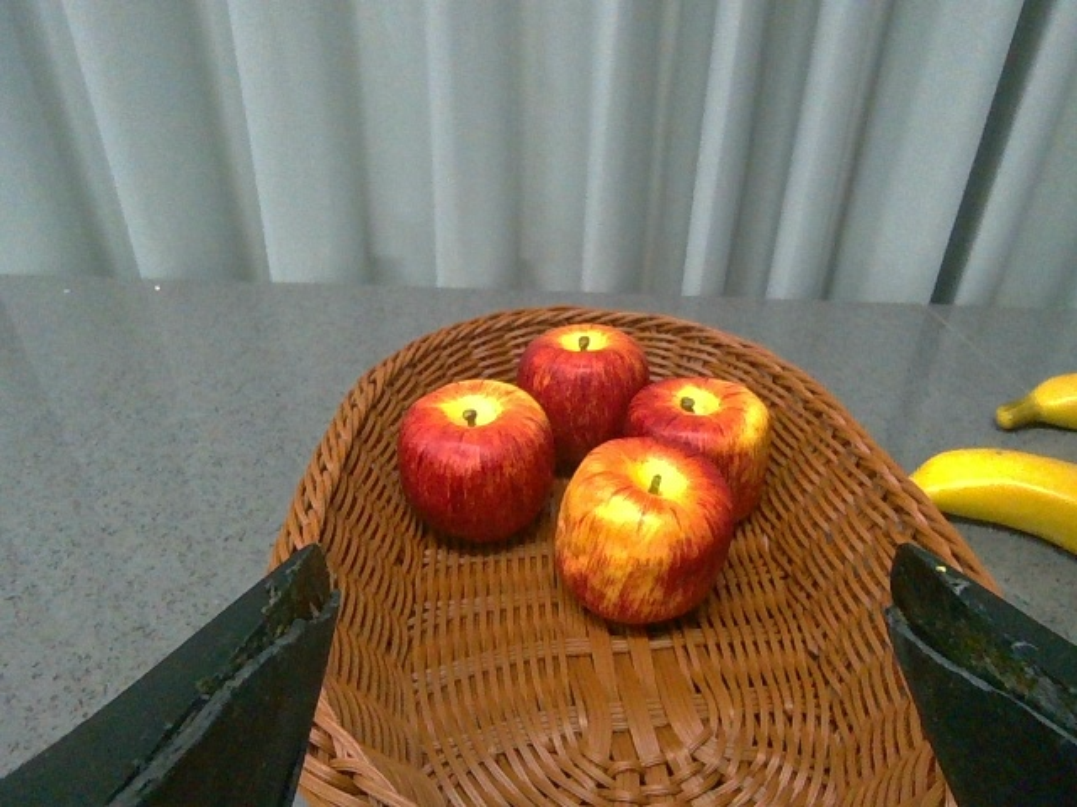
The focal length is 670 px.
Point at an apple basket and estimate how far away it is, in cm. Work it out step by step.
Position in the image: (477, 688)
Edge pixels: (273, 557), (975, 557)
Size in the image = 975 - 273 = 702 px
Actual size ≈ 23.9 cm
Distance = focal length × actual size / size in the image = 670 × 23.9 / 702 = 22.8 cm
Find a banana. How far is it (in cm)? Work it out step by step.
Position in the image: (1022, 491)
Edge pixels: (991, 521), (1013, 451)
Size in the image = √((1013 - 991)² + (521 - 451)²) = 73 px
Actual size ≈ 3.8 cm
Distance = focal length × actual size / size in the image = 670 × 3.8 / 73 = 34.9 cm
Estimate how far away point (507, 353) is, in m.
0.410
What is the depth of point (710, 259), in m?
0.643
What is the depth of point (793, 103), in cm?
59.0
